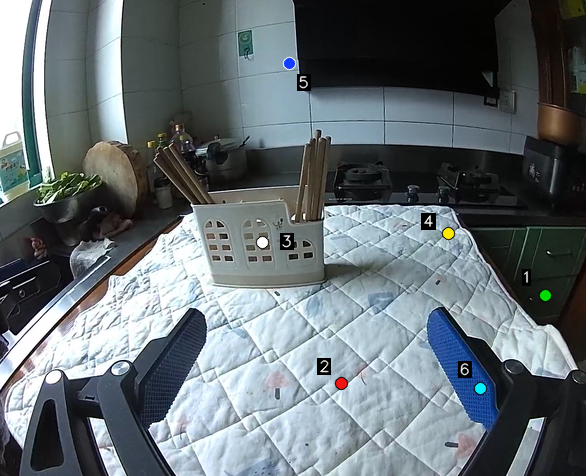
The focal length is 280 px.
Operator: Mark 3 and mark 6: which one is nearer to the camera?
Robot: Mark 6.
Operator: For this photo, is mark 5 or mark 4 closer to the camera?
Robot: Looks like mark 4.
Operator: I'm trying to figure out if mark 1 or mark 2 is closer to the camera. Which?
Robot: Mark 2 is closest.
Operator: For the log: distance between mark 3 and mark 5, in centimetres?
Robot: 100.2 cm or so.
